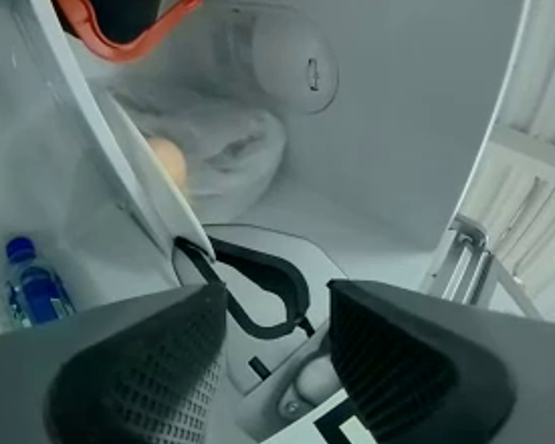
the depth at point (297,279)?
approximately 7.5 in
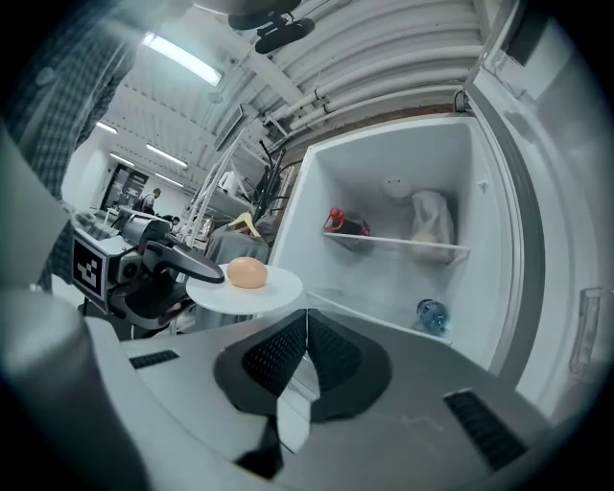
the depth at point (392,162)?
approximately 13.5 in
